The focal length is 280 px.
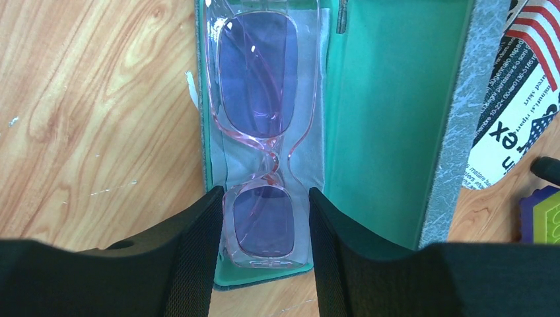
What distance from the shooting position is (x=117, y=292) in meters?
0.053

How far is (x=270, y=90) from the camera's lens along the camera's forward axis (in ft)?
0.449

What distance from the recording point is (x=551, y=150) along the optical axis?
0.255m

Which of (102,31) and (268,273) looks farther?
(268,273)

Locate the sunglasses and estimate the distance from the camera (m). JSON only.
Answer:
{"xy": [254, 119], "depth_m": 0.138}

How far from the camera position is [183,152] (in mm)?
147

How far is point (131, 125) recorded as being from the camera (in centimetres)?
13.5

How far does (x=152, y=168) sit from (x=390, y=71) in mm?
120

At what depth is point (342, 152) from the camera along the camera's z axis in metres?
0.147

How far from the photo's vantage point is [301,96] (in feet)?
0.464

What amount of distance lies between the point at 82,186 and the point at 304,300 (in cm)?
16.6

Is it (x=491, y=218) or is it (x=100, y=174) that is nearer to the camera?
(x=100, y=174)

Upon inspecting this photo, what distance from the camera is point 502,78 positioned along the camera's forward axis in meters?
0.163

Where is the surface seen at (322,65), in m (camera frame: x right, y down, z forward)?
(0.022, -0.045, 0.140)

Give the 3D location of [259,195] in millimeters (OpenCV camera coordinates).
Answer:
(-9, 20, 146)

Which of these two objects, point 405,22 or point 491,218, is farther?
point 491,218

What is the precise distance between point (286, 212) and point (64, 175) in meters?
0.109

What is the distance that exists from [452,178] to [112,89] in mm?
143
